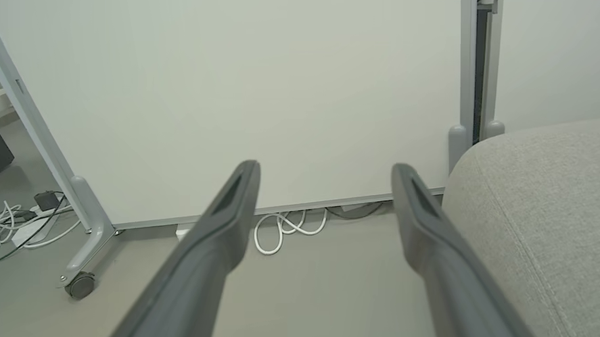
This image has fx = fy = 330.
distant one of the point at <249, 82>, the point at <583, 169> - the point at <249, 82>
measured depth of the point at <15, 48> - 73.9 cm
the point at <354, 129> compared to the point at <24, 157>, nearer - the point at <354, 129>
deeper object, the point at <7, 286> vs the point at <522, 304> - the point at <7, 286>
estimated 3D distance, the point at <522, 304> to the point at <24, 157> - 249.1 cm
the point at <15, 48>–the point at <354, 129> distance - 76.2 cm
